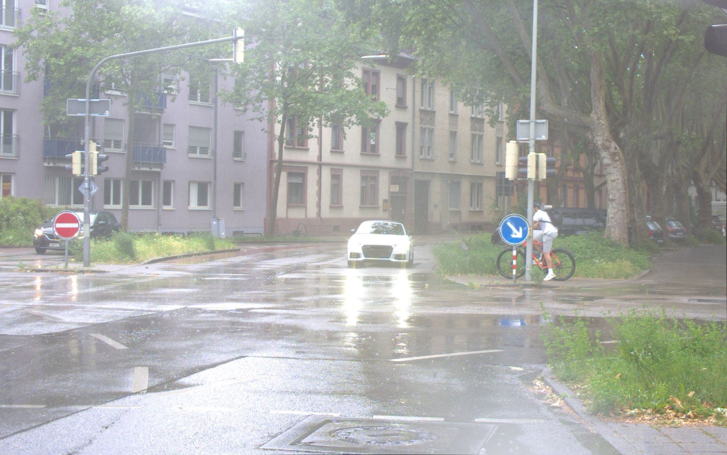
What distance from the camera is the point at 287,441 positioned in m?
8.32

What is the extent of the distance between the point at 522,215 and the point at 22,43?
35.0 meters

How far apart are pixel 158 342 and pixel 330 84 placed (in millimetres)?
34953

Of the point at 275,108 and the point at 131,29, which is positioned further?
the point at 275,108

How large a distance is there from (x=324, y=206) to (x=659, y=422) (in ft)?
222

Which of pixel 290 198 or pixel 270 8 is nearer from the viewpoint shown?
pixel 270 8

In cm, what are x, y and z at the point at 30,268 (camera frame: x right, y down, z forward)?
(-760, 104, 2981)

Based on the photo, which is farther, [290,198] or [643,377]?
[290,198]

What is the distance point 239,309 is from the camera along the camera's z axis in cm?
1798

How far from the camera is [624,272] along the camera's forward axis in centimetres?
3187

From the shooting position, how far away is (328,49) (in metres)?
63.3

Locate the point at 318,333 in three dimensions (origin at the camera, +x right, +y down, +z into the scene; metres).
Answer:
(-0.49, 1.25, 14.81)

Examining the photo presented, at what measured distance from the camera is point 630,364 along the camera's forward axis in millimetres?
11159

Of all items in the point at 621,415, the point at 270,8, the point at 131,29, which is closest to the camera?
the point at 621,415

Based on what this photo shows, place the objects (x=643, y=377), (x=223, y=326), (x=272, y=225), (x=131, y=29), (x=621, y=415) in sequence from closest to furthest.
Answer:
1. (x=621, y=415)
2. (x=643, y=377)
3. (x=223, y=326)
4. (x=131, y=29)
5. (x=272, y=225)

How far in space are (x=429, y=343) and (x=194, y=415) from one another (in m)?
18.7

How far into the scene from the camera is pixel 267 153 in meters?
72.1

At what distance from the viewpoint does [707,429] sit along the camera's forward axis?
359 inches

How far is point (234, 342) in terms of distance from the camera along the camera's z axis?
13.6 m

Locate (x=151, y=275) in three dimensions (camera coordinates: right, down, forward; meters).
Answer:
(-4.90, 1.22, 30.26)

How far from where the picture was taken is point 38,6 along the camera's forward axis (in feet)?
188

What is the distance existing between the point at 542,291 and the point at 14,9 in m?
36.1

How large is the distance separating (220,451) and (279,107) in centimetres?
6562
